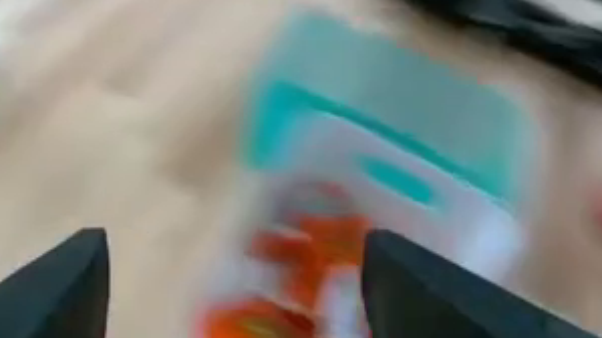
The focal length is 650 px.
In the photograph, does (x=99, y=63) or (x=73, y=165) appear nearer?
(x=73, y=165)

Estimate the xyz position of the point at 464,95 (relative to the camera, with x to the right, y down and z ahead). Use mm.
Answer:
(123, -57, 537)

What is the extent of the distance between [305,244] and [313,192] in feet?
0.15

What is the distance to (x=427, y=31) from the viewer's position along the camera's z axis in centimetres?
69.3

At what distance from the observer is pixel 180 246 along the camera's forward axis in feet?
1.38

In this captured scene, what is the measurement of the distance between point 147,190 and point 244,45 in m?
0.19

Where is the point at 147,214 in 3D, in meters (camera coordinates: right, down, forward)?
(-0.103, 0.030, 0.427)

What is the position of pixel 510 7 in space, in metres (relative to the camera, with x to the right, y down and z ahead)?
(0.214, -0.170, 0.726)

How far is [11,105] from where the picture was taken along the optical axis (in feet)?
1.46

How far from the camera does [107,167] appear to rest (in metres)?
0.44

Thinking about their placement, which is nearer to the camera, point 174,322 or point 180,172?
point 174,322

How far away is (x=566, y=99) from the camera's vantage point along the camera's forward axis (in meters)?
0.69

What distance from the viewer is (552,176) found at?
1.979 ft

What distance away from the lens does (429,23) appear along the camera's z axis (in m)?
0.70

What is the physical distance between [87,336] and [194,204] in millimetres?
363

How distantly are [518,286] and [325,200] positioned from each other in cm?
16.0

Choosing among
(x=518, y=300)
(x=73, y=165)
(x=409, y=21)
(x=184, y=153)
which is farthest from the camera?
(x=409, y=21)

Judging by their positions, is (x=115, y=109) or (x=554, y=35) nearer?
(x=115, y=109)

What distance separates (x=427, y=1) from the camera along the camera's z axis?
0.71m

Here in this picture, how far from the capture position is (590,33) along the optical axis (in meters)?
0.72

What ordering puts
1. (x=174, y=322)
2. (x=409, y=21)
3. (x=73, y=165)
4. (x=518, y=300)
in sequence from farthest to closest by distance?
(x=409, y=21) → (x=73, y=165) → (x=174, y=322) → (x=518, y=300)

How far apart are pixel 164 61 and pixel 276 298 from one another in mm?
233

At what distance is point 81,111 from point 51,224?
104 millimetres
